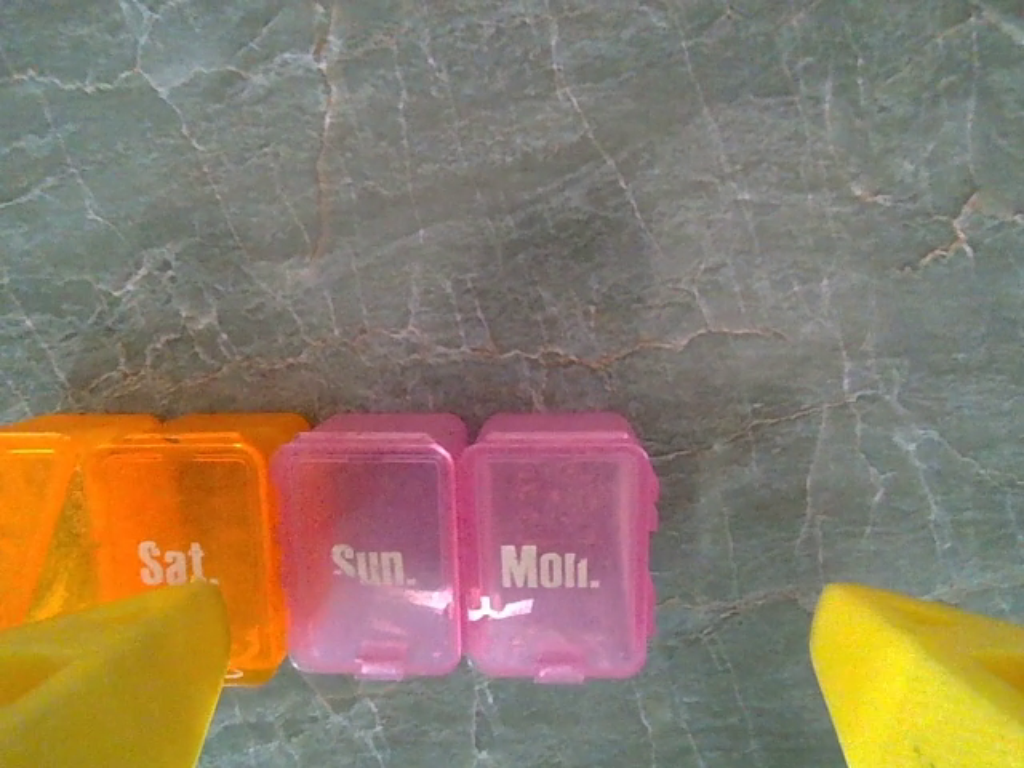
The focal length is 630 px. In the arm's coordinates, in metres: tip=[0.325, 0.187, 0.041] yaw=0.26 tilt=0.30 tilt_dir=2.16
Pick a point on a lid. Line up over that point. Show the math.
Lid: at (560, 487)
Going straight down, the gripper lands at: (522, 607)
Offset right in the picture ~ 0.005 m
Offset up in the picture ~ 0.019 m
Picture right, in the arm's axes = (cos(yaw), sin(yaw)) = (cos(0.26), sin(0.26)) = (0.966, 0.257)
Picture up, in the arm's axes = (-sin(yaw), cos(yaw)) = (-0.257, 0.966)
Move = offset right * picture right + offset up * picture up = 0.005 * (0.966, 0.257) + 0.019 * (-0.257, 0.966) = (0.000, 0.020) m
New position = tip + move = (0.325, 0.187) + (0.000, 0.020) = (0.325, 0.207) m
Length of the move = sqrt(0.000**2 + 0.020**2) = 0.02000 m
Already lined up (within 0.02 m)? 0.02000 >= 0.02, so no
